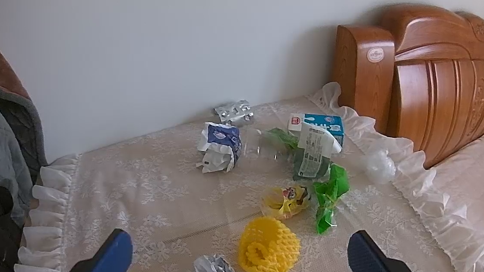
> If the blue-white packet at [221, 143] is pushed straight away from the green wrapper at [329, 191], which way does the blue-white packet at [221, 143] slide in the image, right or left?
Left.
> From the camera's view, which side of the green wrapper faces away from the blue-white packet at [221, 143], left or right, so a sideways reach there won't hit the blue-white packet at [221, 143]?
Right.
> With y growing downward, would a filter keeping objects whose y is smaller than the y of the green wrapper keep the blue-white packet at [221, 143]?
Yes.
